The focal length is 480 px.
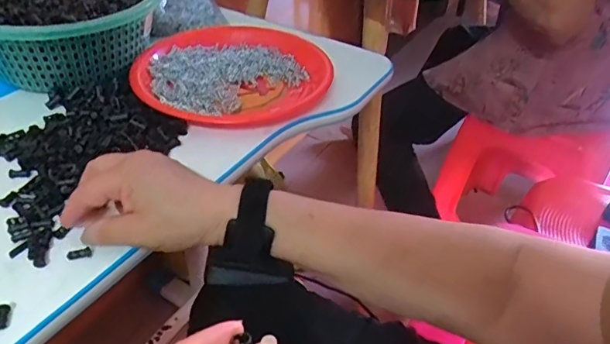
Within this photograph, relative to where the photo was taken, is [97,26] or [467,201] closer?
[97,26]

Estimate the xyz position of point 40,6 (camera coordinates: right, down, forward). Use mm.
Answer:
(-284, -178, 520)

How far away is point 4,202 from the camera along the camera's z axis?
0.414 meters

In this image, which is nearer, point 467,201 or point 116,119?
point 116,119

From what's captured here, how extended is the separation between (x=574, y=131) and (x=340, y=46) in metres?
0.622

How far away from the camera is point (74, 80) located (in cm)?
54.4

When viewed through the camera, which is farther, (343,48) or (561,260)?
(343,48)

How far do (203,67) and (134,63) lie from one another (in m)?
0.083

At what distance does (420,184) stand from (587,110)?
0.372 m

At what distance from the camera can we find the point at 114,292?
0.996 m

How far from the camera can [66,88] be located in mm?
546

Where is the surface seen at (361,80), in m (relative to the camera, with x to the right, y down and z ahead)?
(0.083, -0.134, 0.713)

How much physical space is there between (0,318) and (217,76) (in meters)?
0.347

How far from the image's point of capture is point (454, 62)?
0.902 m

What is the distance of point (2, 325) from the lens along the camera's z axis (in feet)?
1.066

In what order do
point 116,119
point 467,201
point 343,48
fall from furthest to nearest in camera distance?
point 467,201, point 343,48, point 116,119

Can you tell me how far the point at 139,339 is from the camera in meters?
1.016

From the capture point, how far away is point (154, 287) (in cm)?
102.8

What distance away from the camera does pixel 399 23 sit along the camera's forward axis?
5.022 ft

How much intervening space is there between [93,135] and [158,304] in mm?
651

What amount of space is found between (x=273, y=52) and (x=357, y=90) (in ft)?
0.521

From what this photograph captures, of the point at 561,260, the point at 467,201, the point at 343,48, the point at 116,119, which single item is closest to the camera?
the point at 561,260

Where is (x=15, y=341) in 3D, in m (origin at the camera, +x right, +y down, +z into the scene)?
(-0.191, 0.111, 0.319)
